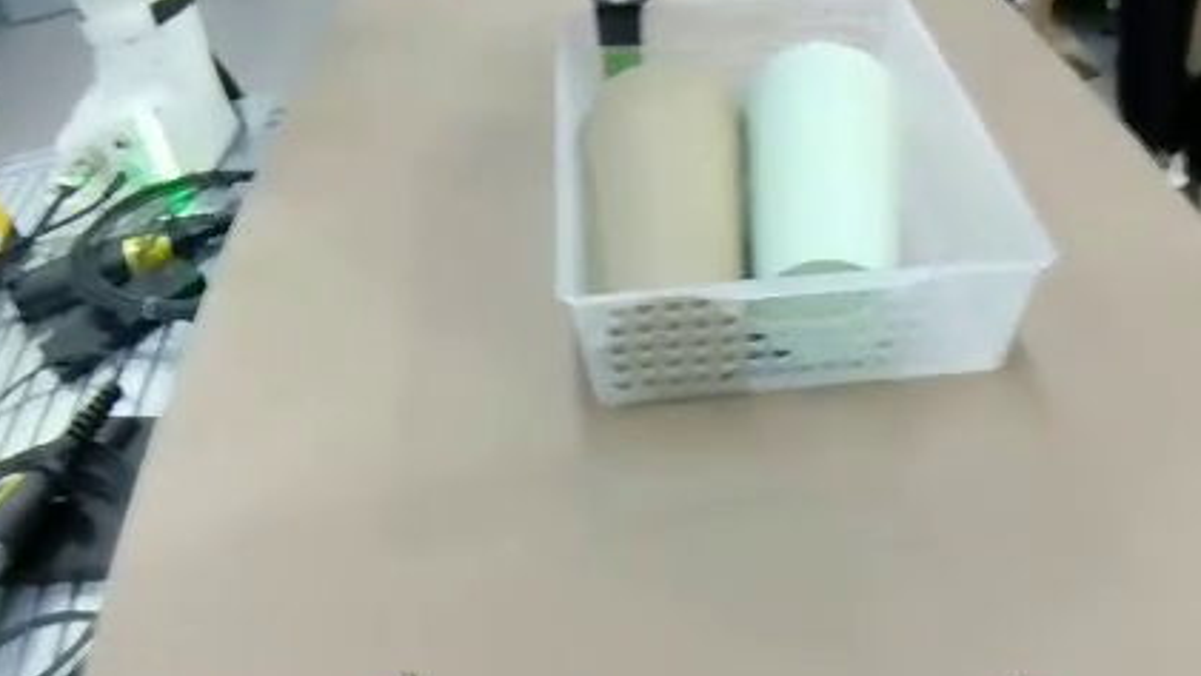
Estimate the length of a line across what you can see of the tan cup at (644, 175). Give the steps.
Physical span: about 7.3 cm
Edge pixels: (587, 177), (741, 172)
Apparent span = sqrt((741 - 587)^2 + (177 - 172)^2) = 154 px
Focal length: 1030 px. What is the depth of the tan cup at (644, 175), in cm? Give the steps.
Depth = focal length * physical span / apparent span = 1030 * 7.3 / 154 = 48.8 cm
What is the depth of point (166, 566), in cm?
40.1
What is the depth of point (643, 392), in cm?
46.4
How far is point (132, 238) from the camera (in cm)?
78.5
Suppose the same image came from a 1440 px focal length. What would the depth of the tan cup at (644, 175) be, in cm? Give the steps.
Depth = focal length * physical span / apparent span = 1440 * 7.3 / 154 = 68.3 cm
